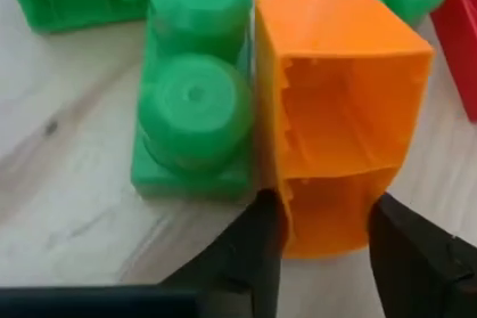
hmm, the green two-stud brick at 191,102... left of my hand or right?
left

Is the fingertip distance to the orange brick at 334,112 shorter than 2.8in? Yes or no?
Yes

